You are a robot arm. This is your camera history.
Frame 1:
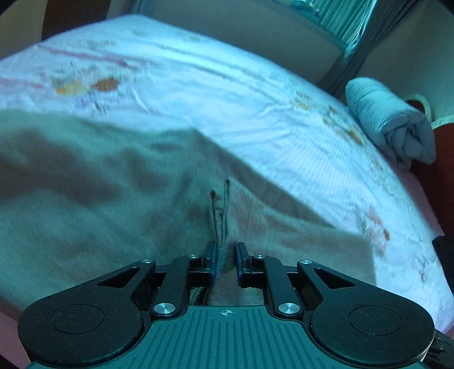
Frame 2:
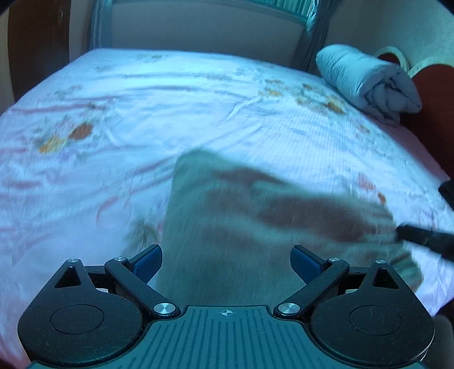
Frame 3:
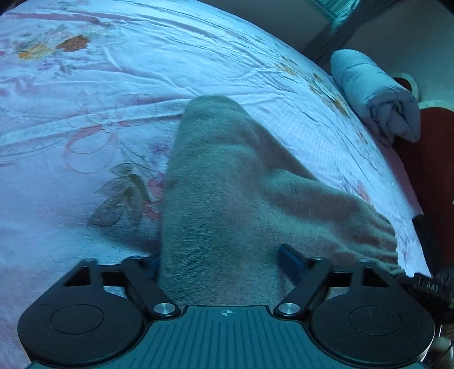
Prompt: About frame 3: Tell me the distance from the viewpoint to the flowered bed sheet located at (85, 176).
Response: approximately 134mm

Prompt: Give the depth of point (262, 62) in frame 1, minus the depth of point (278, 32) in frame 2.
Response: -405mm

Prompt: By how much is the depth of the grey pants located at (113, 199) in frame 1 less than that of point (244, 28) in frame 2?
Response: 1109mm

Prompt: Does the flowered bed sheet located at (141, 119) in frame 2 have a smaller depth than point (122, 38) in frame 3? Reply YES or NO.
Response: NO

